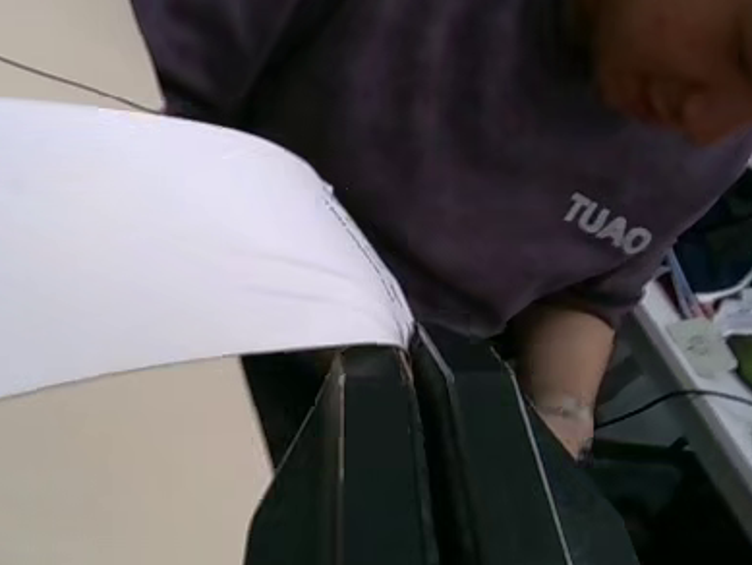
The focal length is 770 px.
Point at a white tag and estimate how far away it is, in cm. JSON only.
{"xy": [696, 337], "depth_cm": 108.6}
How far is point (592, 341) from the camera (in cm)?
72.8
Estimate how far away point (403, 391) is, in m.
0.075
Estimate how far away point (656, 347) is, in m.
1.037
